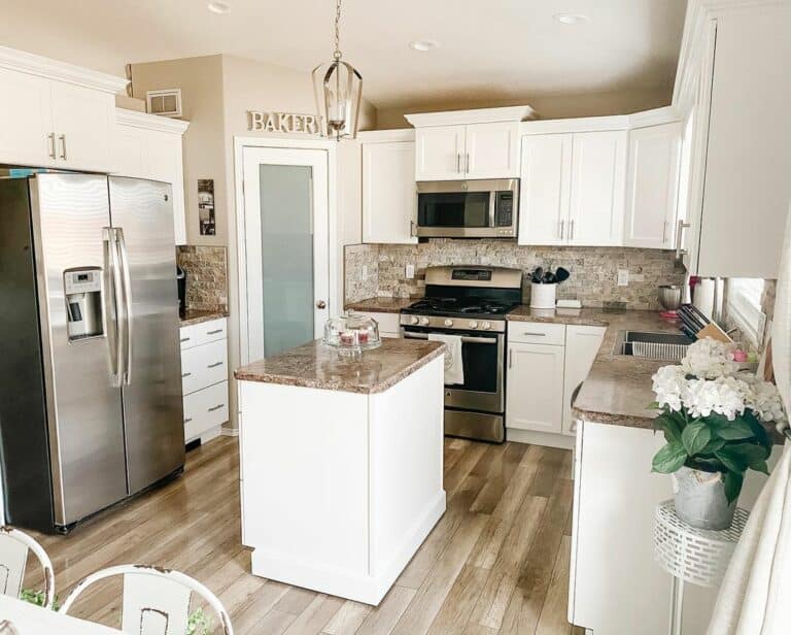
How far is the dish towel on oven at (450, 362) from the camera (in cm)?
438.3
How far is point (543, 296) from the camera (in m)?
4.52
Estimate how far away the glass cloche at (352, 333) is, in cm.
295.1
